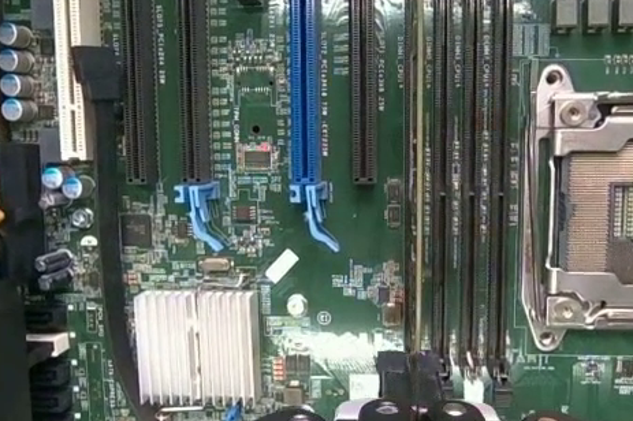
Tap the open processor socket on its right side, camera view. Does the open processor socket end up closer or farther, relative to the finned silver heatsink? Closer.
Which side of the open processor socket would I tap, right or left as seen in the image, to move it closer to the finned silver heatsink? Right.
